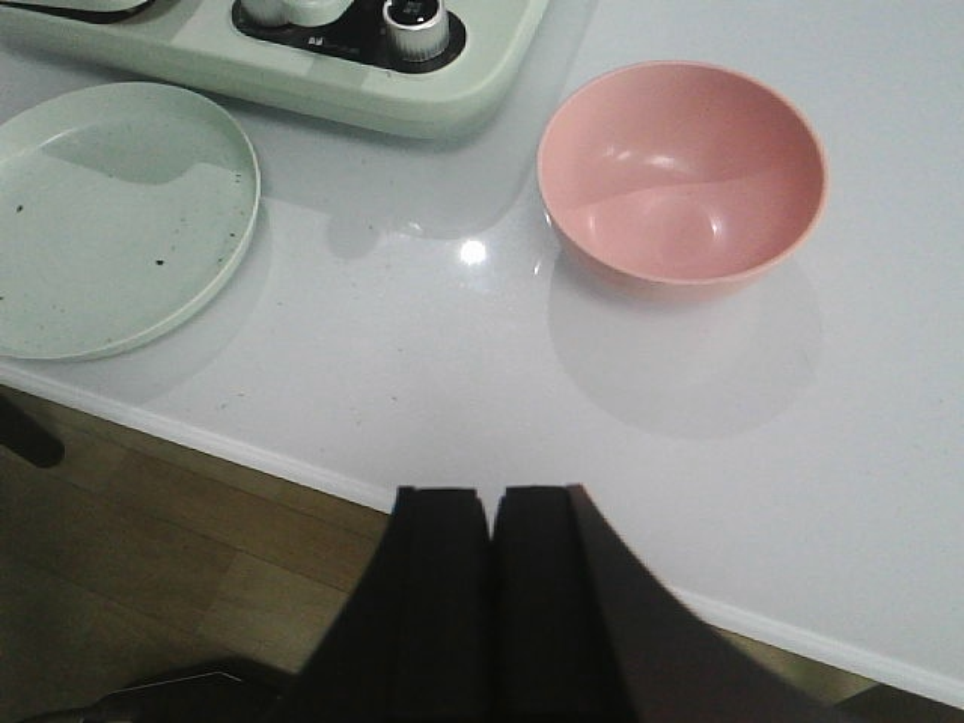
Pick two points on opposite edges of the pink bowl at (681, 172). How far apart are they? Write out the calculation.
Actual span ~ 13.5 cm
Edges: (538, 173), (824, 173)
Apparent span = 824 - 538 = 286 px
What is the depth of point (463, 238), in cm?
41.1
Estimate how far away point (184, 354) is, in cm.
38.5
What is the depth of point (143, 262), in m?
0.407
